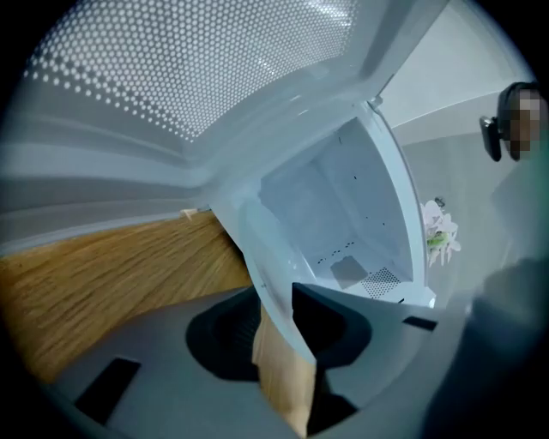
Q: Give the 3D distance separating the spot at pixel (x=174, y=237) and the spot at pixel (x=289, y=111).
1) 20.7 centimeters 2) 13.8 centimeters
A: 2
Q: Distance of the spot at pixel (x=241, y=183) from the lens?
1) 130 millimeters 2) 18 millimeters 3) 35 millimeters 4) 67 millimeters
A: 1
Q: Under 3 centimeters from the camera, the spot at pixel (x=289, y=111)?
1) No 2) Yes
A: 1
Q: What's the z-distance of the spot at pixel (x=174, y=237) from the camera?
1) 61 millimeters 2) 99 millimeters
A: 2
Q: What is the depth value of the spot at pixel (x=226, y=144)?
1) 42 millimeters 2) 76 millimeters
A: 2
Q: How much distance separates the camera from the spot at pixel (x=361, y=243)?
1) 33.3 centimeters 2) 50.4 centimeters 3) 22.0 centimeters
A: 1
